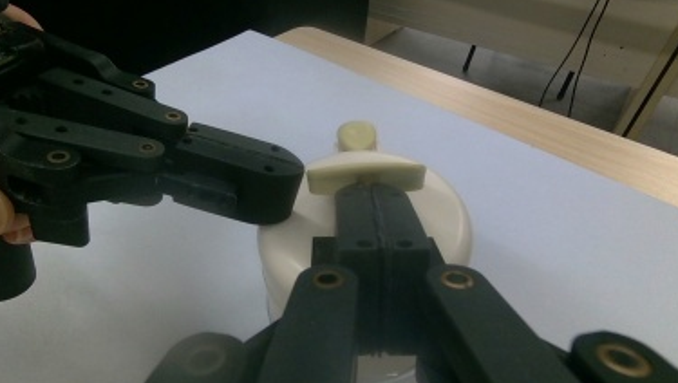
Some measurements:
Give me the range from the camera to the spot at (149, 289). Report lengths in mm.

247 millimeters or so.

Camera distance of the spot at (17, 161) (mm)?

91 millimeters from the camera.

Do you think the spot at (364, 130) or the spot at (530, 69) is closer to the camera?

The spot at (364, 130) is closer.

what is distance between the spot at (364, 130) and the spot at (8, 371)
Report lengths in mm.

Close to 235 millimeters.

